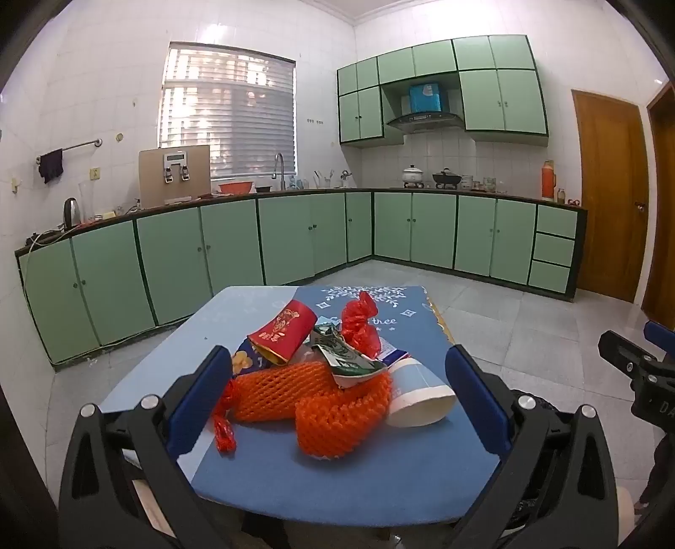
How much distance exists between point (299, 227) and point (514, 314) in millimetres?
1768

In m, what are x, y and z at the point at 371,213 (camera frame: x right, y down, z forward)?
(0.342, -0.695, 2.749)

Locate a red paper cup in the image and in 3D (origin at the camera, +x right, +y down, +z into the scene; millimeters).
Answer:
(283, 334), at (-70, 70, 309)

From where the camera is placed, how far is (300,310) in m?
0.34

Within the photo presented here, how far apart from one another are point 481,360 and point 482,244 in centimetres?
128.3

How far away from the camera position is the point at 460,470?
187mm

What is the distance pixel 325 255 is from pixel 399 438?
2142mm

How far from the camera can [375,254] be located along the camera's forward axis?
2.88 metres

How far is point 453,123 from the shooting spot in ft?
6.94

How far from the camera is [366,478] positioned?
0.20 metres

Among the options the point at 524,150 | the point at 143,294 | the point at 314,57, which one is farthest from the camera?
the point at 314,57

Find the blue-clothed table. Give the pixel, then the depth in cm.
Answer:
(350, 482), 19.3 cm

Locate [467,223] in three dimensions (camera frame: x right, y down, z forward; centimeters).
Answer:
(113.1, -47.4, 207.1)

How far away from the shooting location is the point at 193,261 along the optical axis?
1.47 metres

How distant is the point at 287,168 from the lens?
247.2 centimetres

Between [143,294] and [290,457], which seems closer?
[290,457]

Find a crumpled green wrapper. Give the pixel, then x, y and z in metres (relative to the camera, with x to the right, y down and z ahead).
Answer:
(346, 359), at (0.007, 0.086, 0.262)

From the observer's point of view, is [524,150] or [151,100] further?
[524,150]

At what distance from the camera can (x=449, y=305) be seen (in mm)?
1711

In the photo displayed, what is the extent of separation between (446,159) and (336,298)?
8.545ft
